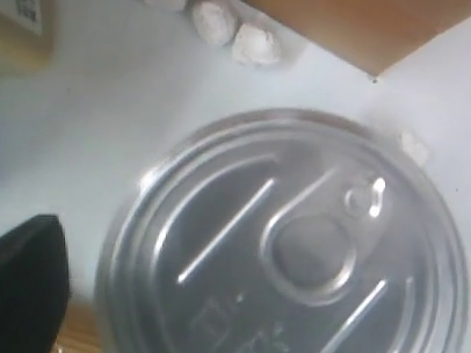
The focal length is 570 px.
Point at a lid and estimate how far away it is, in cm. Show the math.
Position in the image: (282, 285)
Opposite edges: (99, 268), (464, 268)
Apparent span = 464 - 99 = 365 px
Real span: about 7.4 cm
Depth = focal length * real span / apparent span = 570 * 7.4 / 365 = 11.6 cm
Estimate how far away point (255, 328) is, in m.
0.117
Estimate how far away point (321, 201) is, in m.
0.119
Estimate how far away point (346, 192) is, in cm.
11.9
